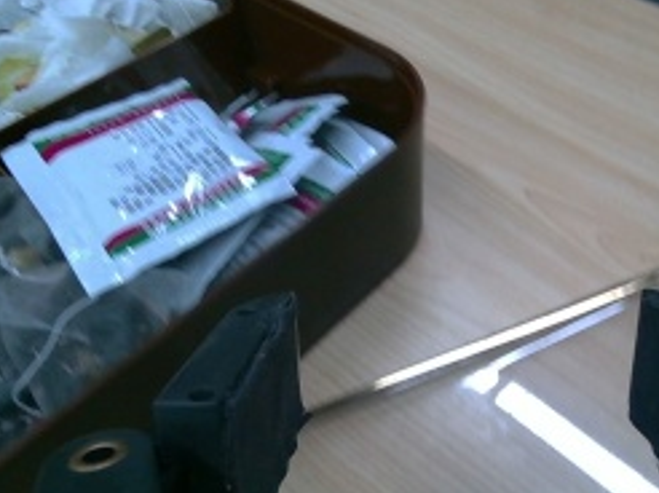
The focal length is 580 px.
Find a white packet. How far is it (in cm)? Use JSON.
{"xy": [140, 175], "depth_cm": 18.9}
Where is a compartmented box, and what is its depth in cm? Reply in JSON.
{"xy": [269, 46], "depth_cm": 26.6}
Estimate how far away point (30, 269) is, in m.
0.171
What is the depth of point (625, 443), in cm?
19.8
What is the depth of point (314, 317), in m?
0.208
